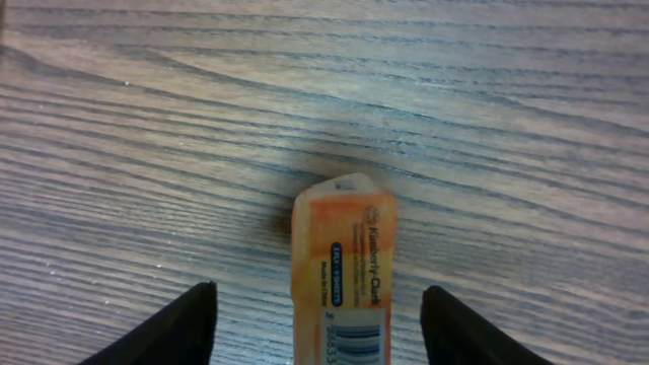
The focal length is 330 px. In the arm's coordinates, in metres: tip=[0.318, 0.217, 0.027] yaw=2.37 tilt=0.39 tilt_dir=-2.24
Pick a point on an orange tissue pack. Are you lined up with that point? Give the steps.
Orange tissue pack: at (343, 274)
Spot straight below the gripper: (320, 301)
Offset right in the image ≈ 0.006 m
Offset up in the image ≈ 0.014 m
Image right, in the arm's axes = (cos(yaw), sin(yaw)) = (cos(2.37), sin(2.37)) = (-0.717, 0.697)
Image up, in the arm's axes = (-sin(yaw), cos(yaw)) = (-0.697, -0.717)
Move = offset right × image right + offset up × image up = 0.006 × (-0.717, 0.697) + 0.014 × (-0.697, -0.717) = (-0.014, -0.006) m
New position = tip + move = (0.318, 0.217) + (-0.014, -0.006) = (0.304, 0.211) m
Distance to move = √((-0.014)² + (-0.006)²) = 0.015 m
Lined up (within 0.02 m)? 0.015 < 0.02, so yes
